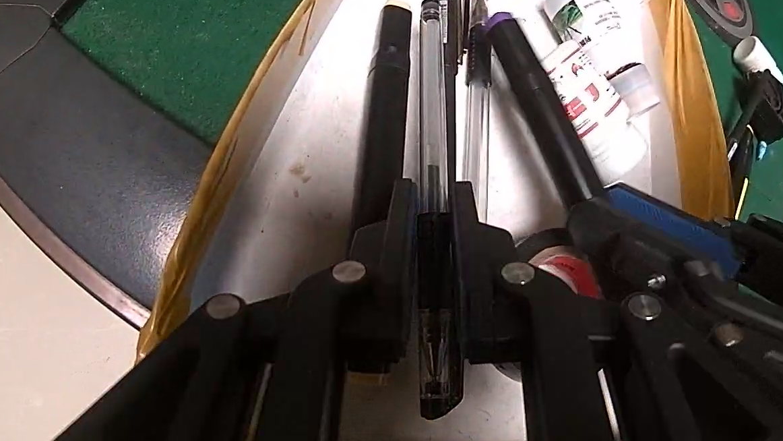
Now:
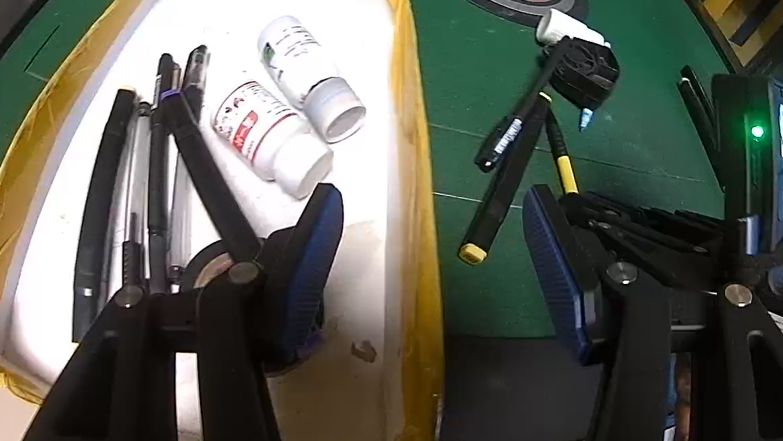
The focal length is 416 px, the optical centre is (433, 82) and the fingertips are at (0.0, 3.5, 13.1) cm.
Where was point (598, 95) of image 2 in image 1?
[779, 133]
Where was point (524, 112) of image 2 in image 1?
[737, 135]
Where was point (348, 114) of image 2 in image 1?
[645, 107]
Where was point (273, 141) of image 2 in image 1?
[608, 126]
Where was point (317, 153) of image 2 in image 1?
[638, 147]
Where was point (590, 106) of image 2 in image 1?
[768, 140]
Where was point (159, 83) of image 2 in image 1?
[445, 10]
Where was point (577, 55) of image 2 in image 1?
[769, 90]
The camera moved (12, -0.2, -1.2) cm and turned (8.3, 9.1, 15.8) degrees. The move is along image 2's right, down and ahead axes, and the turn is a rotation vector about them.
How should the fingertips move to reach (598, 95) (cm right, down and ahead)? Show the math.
Match in image 1: (779, 133)
Lens distortion: too large to triangulate
Depth by eye ≈ 30.2 cm
Right of the camera ≈ 12.7 cm
Down from the camera ≈ 1.0 cm
From the fingertips = (right, down, depth) - fingertips = (12.7, 1.0, 30.2) - (0.0, 3.5, 13.1) = (12.7, -2.5, 17.1) cm
Between the fingers? no
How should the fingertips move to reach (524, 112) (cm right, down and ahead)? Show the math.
Match in image 1: (737, 135)
Lens distortion: too large to triangulate
Depth by eye ≈ 27.4 cm
Right of the camera = (x - centre x) · depth / focal length = (524 - 433) · 27.4 / 416 = 6.0 cm
Down from the camera = (y - centre y) · depth / focal length = (112 - 82) · 27.4 / 416 = 2.0 cm
From the fingertips = (right, down, depth) - fingertips = (6.0, 2.0, 27.4) - (0.0, 3.5, 13.1) = (6.0, -1.5, 14.3) cm
Between the fingers? no
